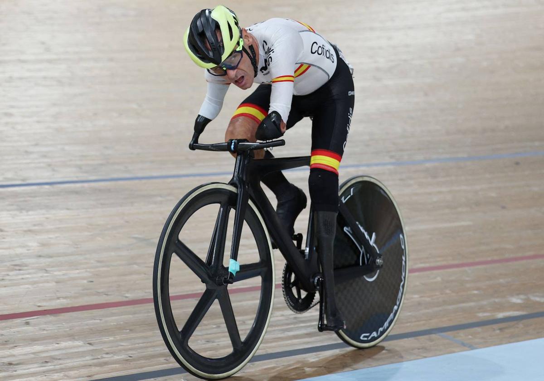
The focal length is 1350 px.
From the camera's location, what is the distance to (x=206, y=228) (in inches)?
332

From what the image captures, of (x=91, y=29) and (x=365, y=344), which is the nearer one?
(x=365, y=344)

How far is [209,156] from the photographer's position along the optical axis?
38.2 ft

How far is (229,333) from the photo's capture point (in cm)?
461

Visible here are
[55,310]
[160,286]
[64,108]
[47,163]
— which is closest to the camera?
[160,286]

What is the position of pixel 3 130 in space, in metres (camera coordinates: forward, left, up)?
(11.90, 2.36, 0.52)

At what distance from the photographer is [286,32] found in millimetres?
4520

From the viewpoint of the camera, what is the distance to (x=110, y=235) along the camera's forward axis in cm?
808

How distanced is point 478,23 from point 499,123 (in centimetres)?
433

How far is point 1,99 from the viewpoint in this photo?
13008 millimetres

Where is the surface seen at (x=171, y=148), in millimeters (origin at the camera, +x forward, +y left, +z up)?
(11891, 882, 372)

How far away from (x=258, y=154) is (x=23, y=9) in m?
11.9

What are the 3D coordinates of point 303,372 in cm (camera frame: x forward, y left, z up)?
(482, -11, -65)

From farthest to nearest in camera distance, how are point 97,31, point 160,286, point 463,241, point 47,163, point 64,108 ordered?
point 97,31 → point 64,108 → point 47,163 → point 463,241 → point 160,286

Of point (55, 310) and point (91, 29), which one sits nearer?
point (55, 310)

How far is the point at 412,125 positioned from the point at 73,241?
650cm

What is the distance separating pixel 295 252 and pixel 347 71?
0.74 meters

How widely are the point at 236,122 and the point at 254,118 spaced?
100 millimetres

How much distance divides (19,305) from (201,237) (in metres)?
2.23

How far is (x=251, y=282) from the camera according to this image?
6848mm

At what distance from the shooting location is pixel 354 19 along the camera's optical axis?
1756 centimetres

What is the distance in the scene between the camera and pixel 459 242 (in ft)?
26.6

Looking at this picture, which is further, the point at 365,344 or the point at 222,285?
the point at 365,344
